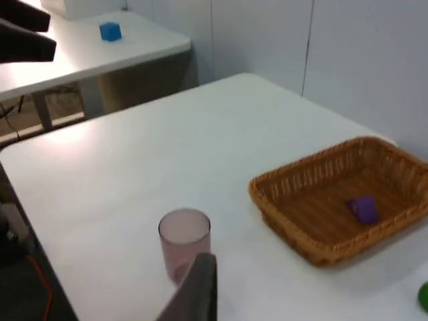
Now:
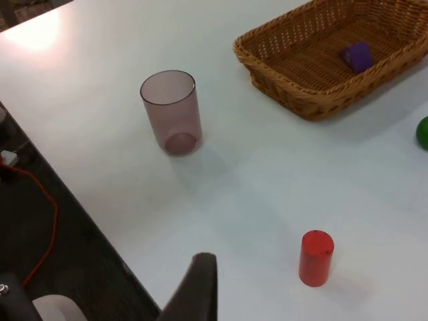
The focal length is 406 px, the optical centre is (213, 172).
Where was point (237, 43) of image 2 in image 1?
[251, 184]
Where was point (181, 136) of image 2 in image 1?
hidden
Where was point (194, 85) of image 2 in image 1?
[209, 229]
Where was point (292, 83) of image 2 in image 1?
[301, 233]
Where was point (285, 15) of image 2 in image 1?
[298, 161]
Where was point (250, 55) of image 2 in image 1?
[263, 197]
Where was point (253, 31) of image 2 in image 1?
[267, 174]
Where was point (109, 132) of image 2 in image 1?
[121, 254]
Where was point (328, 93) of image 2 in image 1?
[335, 248]
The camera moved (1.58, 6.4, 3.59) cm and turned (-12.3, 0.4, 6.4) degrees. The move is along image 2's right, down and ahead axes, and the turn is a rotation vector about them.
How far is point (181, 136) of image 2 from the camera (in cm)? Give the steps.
In image 1: hidden, so can't triangulate
Depth ≈ 52.8 cm
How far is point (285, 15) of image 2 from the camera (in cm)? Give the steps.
In image 1: (298, 161)
Lens distortion: small
Corrected for the turn = (298, 161) rotated by (12.3, -0.4, -6.4) degrees = (291, 62)
Parallax in y = 62 - 15 = 47 px
Pixels from centre = 62 - 172 = -110 px
Depth = (focal length × move down - pixels from centre × move ahead) / parallax = (406 × 6.4 - (-110) × 3.59) / 47 = (2598.4 - (-394.9)) / 47 = 2993.3 / 47 = 63.7 cm
